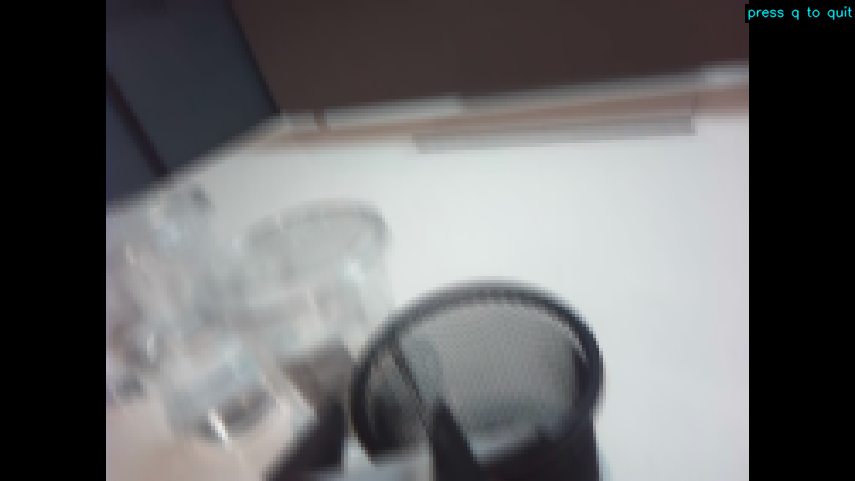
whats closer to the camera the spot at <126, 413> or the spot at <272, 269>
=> The spot at <272, 269>
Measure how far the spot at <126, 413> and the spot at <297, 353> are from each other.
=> Around 23.6 centimeters
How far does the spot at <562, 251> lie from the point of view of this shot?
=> Around 37.1 centimeters
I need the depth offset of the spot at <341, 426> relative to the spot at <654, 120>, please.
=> Around -44.7 centimeters
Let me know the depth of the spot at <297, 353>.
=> Around 20.2 centimeters
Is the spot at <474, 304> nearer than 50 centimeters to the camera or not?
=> Yes
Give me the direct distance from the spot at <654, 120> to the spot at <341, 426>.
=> Around 55.6 centimeters
